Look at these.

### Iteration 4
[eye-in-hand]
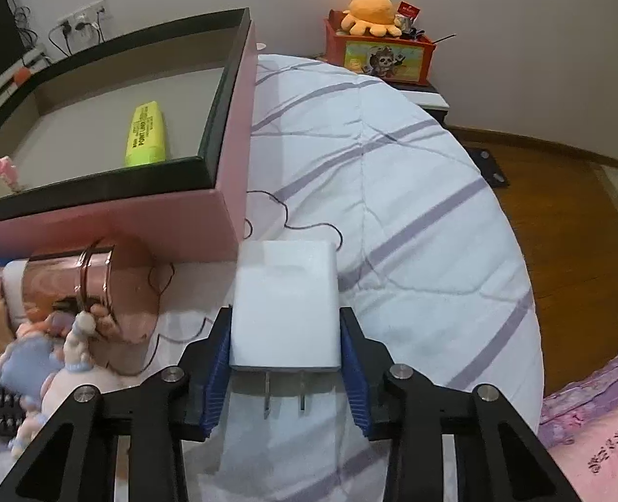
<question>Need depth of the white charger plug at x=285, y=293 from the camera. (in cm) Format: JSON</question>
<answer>{"estimate_cm": 11.1}</answer>
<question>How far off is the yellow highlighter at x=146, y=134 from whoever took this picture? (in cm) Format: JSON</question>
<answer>{"estimate_cm": 16.3}</answer>
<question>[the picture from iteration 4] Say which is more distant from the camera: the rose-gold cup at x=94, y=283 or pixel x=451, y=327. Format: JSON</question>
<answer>{"estimate": "pixel x=451, y=327"}</answer>
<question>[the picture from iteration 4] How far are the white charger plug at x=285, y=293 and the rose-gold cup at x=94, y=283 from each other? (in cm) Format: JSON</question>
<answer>{"estimate_cm": 7.1}</answer>

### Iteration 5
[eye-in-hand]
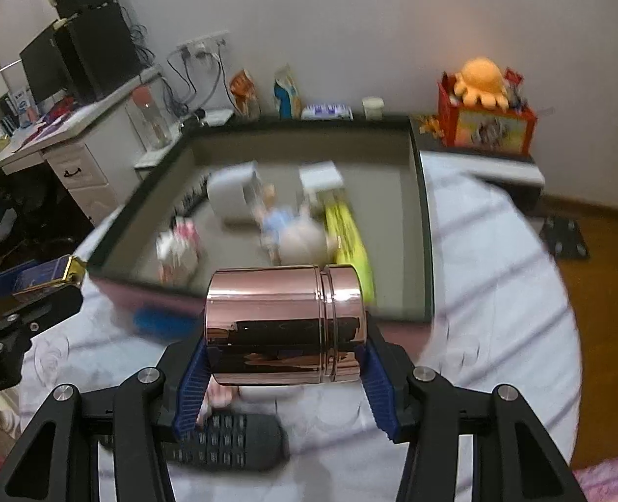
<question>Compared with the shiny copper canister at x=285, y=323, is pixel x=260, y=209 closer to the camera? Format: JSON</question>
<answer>{"estimate": false}</answer>
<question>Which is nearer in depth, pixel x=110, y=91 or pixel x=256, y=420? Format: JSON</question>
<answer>{"estimate": "pixel x=256, y=420"}</answer>
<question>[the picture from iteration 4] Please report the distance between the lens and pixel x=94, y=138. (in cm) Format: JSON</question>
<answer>{"estimate_cm": 19.2}</answer>
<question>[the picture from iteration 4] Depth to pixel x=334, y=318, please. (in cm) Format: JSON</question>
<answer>{"estimate_cm": 10.7}</answer>
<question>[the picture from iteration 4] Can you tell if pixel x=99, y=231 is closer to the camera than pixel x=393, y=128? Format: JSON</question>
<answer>{"estimate": true}</answer>
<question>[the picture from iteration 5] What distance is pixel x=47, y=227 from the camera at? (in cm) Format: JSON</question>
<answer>{"estimate_cm": 123.6}</answer>
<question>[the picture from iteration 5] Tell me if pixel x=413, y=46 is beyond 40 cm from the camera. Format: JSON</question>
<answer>{"estimate": true}</answer>
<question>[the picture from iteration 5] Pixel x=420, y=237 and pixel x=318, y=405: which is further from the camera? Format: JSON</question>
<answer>{"estimate": "pixel x=420, y=237"}</answer>
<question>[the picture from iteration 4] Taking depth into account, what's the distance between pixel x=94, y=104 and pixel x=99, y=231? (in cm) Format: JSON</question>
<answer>{"estimate_cm": 22.5}</answer>
